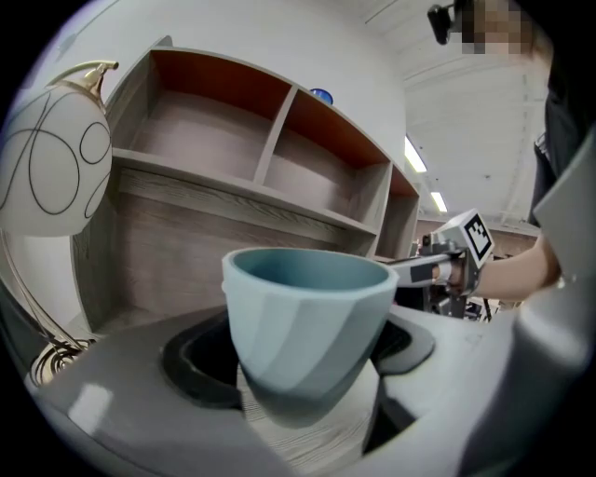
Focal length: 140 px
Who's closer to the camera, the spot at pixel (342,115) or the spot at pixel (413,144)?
the spot at pixel (342,115)
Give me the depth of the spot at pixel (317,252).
approximately 11.4cm
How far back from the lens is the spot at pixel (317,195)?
approximately 38.3cm
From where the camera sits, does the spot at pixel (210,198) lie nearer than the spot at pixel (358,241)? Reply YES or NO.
YES
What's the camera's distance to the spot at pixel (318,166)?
approximately 36.9cm
